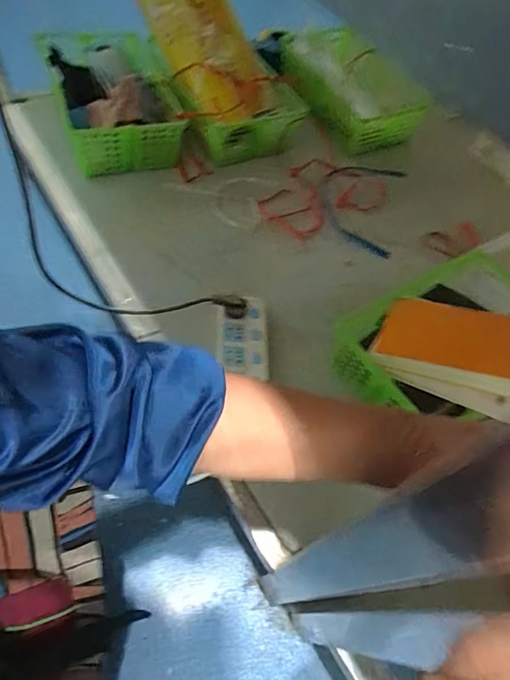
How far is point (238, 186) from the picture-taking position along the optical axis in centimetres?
87.2

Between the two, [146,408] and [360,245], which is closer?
[146,408]

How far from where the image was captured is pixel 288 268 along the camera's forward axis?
2.670ft

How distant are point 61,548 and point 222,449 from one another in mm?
283

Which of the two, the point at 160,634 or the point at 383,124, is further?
the point at 383,124

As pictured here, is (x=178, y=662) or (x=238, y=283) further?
(x=238, y=283)

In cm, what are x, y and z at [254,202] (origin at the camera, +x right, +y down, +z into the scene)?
(-0.2, -26.6, 85.6)

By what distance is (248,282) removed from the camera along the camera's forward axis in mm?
790

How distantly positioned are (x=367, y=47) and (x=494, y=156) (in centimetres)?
40.1

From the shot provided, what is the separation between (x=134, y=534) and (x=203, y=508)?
0.111 metres

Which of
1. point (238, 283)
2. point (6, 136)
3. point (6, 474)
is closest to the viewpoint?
point (6, 474)

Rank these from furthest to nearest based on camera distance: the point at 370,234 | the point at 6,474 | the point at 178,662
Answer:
the point at 370,234, the point at 178,662, the point at 6,474

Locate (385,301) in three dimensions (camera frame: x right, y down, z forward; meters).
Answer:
(0.204, -0.061, 0.688)

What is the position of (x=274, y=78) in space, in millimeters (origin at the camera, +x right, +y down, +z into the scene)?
(40, -541, 914)

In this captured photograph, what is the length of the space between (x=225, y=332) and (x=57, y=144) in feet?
1.583

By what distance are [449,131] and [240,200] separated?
1.714ft

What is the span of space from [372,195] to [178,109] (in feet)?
1.404

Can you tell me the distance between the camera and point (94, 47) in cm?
88.4

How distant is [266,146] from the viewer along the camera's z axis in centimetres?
88.8

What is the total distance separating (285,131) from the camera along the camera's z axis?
0.892 metres

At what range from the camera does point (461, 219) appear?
924 millimetres

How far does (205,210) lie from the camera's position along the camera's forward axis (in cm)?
82.9

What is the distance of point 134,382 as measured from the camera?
0.284 meters
